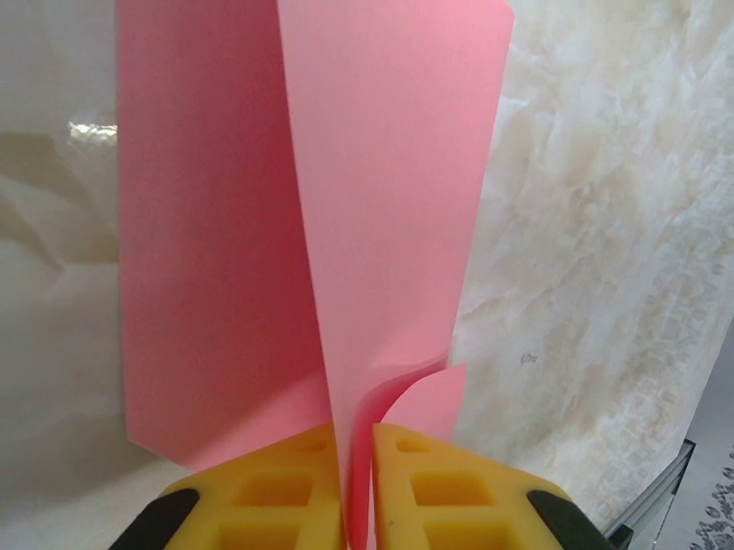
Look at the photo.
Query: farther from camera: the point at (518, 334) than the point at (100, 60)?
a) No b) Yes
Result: b
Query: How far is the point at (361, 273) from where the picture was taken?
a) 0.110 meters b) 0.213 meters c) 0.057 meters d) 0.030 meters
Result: a
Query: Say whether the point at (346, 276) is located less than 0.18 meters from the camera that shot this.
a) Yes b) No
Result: a
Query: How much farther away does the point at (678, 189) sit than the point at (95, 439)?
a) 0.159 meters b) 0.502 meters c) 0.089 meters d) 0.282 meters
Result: a
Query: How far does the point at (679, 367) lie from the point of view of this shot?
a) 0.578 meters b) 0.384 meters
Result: b
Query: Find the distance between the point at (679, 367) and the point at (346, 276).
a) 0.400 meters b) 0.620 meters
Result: a
